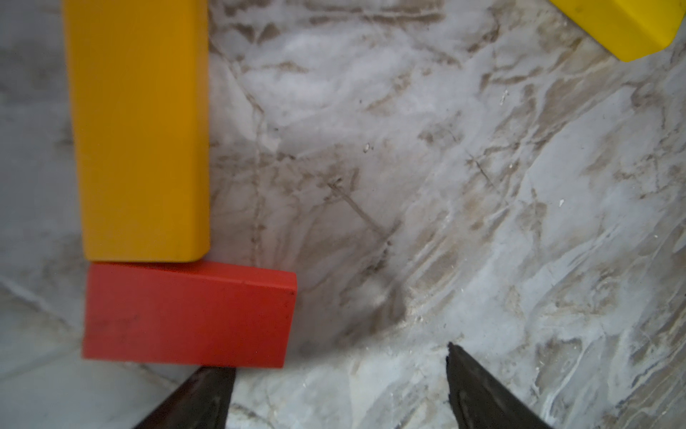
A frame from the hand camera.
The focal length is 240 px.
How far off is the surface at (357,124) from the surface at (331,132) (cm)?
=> Around 1.1 cm.
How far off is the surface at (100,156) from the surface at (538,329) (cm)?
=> Around 20.4 cm.
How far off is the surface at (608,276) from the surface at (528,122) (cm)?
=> Around 10.5 cm.
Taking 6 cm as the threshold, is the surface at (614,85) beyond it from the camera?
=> Yes.
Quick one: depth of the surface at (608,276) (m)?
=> Around 0.140 m.
